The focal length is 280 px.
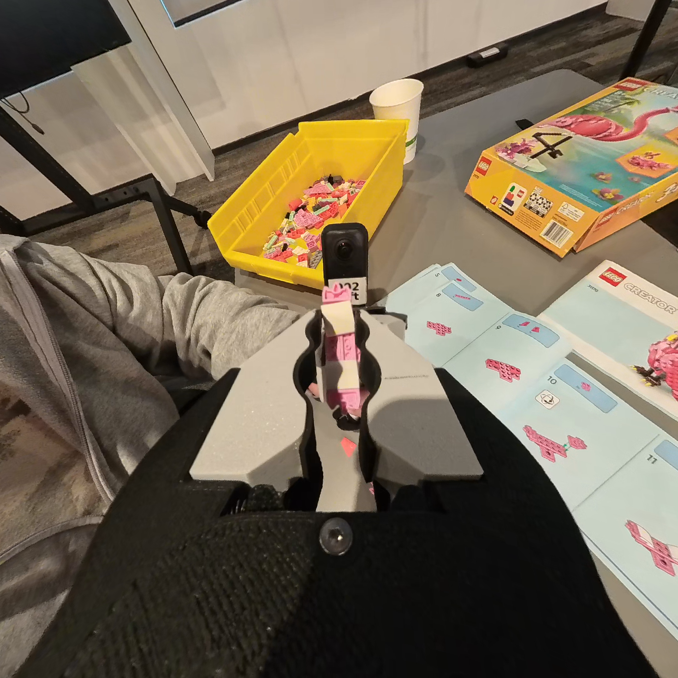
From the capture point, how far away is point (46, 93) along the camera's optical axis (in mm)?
1978

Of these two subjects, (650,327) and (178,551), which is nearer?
(178,551)

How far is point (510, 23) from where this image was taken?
86.87 inches

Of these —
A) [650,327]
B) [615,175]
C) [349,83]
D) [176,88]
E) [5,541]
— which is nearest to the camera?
[5,541]

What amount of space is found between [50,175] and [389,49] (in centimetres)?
242.9

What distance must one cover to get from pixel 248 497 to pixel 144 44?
288.1 cm

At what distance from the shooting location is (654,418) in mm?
263

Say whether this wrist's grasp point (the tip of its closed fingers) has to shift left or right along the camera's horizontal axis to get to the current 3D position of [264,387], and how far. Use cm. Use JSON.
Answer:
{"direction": "left", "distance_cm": 2.3}

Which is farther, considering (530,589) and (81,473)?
(81,473)

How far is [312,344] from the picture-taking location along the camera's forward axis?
108mm

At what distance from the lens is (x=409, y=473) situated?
6.5 cm

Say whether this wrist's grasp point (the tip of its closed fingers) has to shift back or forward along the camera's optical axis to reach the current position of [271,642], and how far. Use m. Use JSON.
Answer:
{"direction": "back", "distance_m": 0.114}

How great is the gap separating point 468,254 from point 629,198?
0.556ft

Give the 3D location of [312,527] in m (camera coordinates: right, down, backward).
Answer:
(-0.005, 0.034, -0.051)

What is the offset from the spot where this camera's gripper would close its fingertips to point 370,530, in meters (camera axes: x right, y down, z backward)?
(0.006, 0.048, 0.102)

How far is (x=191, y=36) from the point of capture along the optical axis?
6.367ft

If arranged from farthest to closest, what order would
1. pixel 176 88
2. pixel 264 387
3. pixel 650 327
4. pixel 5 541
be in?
pixel 176 88 > pixel 650 327 > pixel 5 541 > pixel 264 387

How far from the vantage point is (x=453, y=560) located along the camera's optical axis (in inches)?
1.85

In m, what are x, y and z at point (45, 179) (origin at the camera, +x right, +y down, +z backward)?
(-2.436, -1.318, -2.357)

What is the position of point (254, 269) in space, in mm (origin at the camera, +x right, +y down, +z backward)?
(-133, -109, -446)

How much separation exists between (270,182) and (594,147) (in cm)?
47.0

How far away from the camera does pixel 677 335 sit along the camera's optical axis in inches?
11.48

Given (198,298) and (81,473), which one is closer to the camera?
(81,473)

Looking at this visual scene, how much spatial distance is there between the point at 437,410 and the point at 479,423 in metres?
0.011

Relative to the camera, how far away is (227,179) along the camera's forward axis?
225.7cm

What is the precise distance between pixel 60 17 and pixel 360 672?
1.561 meters

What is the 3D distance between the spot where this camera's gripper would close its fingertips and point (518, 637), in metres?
0.129
